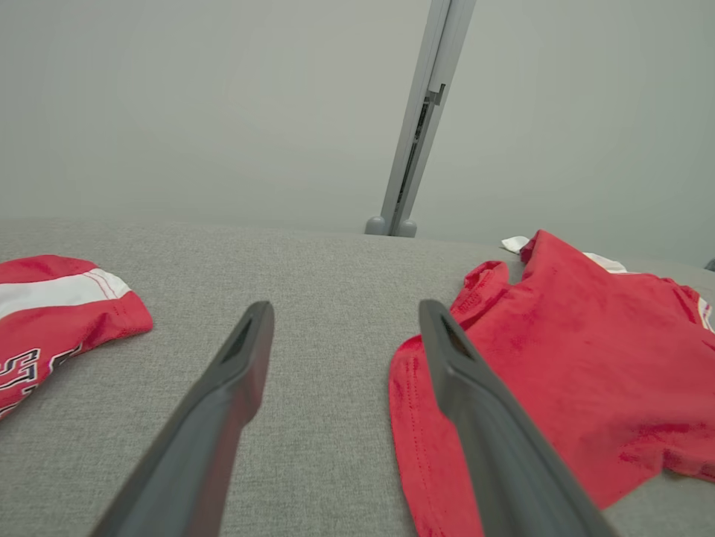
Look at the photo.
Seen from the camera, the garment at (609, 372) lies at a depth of 0.272 m.
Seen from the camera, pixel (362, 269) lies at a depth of 0.355 m.
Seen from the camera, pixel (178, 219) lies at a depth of 0.712 m.
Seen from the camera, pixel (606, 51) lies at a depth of 0.659 m.
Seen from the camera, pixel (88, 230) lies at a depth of 0.356 m.
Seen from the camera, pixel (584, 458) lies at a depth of 0.205 m.
